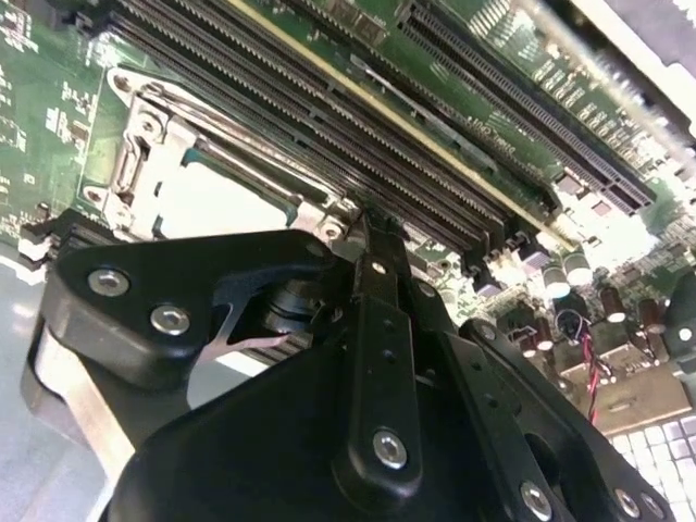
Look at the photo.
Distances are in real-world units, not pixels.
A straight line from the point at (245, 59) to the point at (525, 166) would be eighty-nine millimetres long.
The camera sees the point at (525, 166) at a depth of one hundred thirty-two millimetres.
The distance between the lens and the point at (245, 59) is one hundred twenty millimetres.
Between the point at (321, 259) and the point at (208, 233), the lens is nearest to the point at (321, 259).
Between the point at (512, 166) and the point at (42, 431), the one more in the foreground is the point at (512, 166).
